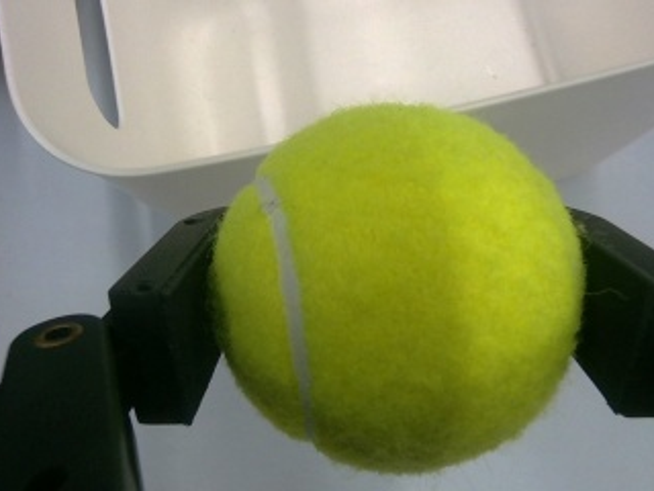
Please identify which of the point at [50, 117] and the point at [608, 168] is nearest the camera.
=> The point at [50, 117].
How far from the camera would you say the bin near [330, 74] is?
=> Around 27.9cm.
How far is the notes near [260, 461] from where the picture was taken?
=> No notes in view, so I can't say.
Checking: how far is the point at [123, 438] from my camera right now?
=> Around 5.4cm.
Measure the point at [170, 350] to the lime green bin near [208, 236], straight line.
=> I'd need a view that shows the lime green bin, and this one doesn't.
